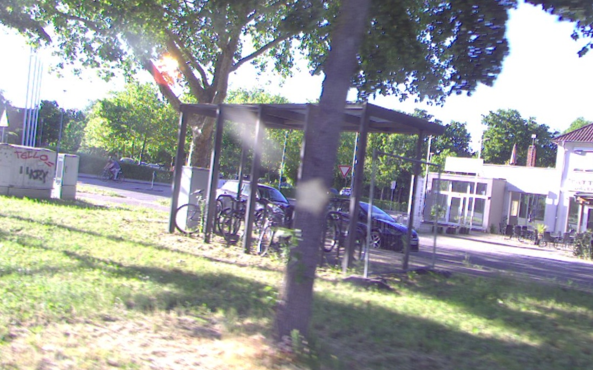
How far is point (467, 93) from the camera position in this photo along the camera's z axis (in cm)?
583

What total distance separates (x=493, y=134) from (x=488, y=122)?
3.26m

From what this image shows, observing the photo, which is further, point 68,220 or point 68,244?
point 68,220

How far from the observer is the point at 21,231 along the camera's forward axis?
1023 cm

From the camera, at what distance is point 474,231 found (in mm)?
35841

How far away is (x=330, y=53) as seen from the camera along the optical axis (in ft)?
13.5

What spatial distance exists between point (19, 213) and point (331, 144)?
34.2ft

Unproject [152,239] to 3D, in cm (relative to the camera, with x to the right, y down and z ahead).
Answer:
(-272, 101, 1075)

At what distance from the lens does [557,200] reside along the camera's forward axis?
3451cm

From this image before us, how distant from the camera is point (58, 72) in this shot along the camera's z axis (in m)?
28.0

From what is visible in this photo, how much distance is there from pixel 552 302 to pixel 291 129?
713cm

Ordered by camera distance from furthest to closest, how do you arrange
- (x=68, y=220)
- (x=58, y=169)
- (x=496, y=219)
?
(x=496, y=219) → (x=58, y=169) → (x=68, y=220)

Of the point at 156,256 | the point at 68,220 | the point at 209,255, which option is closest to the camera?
the point at 156,256

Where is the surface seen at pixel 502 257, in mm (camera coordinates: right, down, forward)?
(8244, 2780, 20421)

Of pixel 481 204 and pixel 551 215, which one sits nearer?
pixel 551 215

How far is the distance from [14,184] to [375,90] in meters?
12.4

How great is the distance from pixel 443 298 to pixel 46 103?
72195 mm

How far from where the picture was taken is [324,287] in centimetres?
759

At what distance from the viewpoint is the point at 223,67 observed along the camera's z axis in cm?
2054

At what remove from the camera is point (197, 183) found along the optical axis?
12.8m

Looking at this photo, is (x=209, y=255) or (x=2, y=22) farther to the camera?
(x=2, y=22)

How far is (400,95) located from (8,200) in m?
11.3

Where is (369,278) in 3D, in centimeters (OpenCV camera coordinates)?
(112, 138, 805)
